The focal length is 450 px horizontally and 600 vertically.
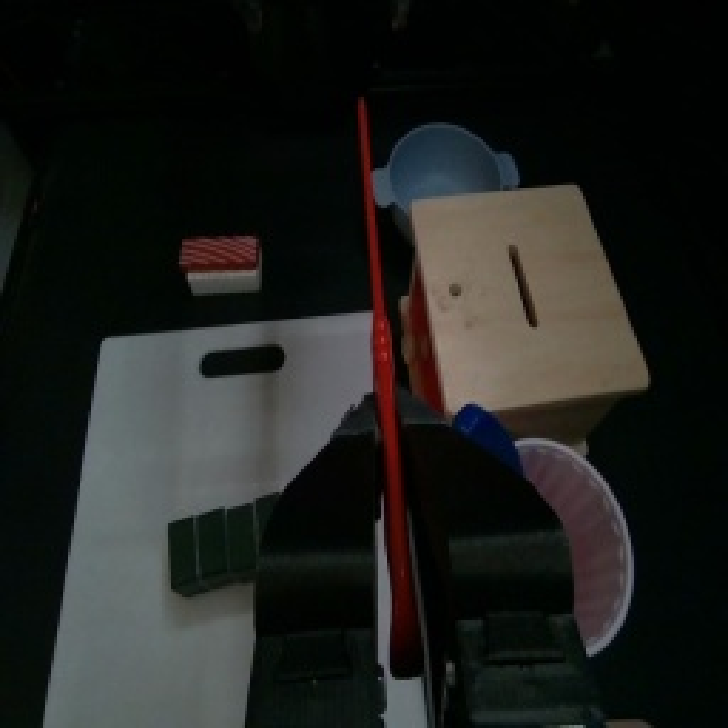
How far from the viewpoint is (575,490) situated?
311 mm

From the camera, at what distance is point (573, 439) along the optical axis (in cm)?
36.7

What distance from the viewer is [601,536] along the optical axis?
11.82 inches

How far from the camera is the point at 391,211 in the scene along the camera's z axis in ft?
1.545

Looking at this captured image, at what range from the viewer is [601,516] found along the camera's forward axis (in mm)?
299
